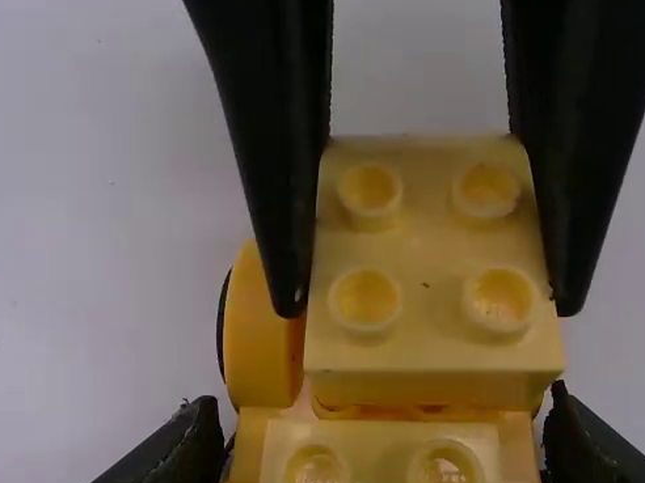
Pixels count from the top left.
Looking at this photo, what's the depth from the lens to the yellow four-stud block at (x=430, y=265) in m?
0.068 metres
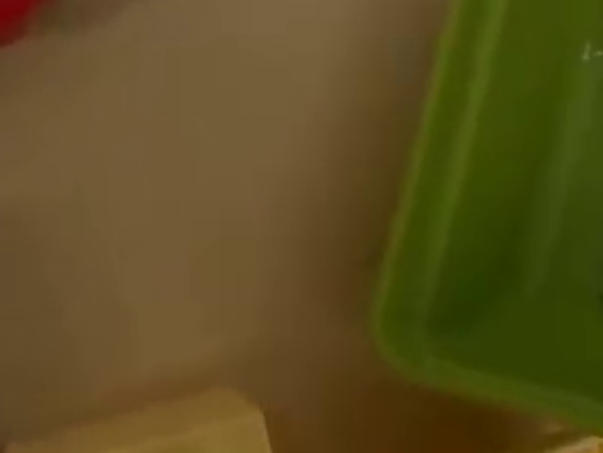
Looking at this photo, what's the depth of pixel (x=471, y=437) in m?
0.122 metres
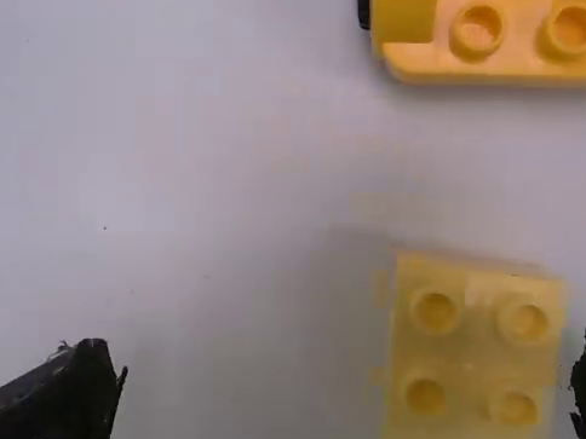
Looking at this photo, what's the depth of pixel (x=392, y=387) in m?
0.090 metres
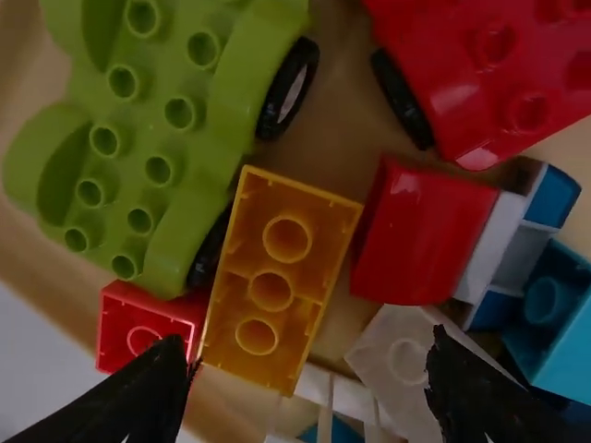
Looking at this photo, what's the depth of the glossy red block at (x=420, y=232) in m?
0.088 metres
